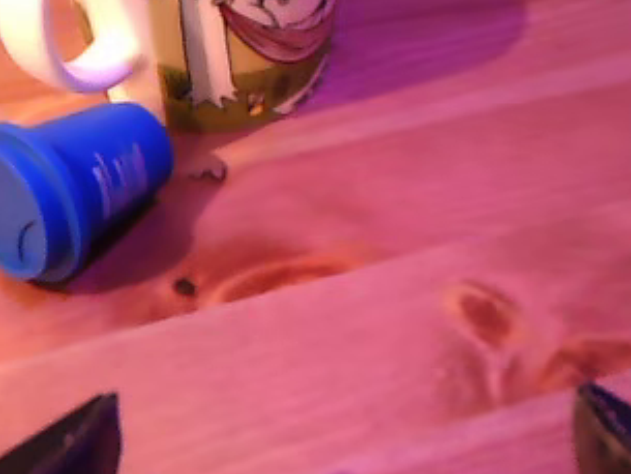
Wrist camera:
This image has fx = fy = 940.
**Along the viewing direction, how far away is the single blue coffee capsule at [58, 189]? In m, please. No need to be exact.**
Approximately 0.20 metres.

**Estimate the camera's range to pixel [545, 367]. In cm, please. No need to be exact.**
Approximately 20 centimetres.

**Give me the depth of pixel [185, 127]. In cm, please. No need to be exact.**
Somewhere near 25 centimetres.

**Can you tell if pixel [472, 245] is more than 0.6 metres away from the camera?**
no

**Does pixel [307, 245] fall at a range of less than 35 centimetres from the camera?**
yes

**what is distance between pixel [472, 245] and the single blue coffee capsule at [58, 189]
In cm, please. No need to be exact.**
Estimated: 10 centimetres.

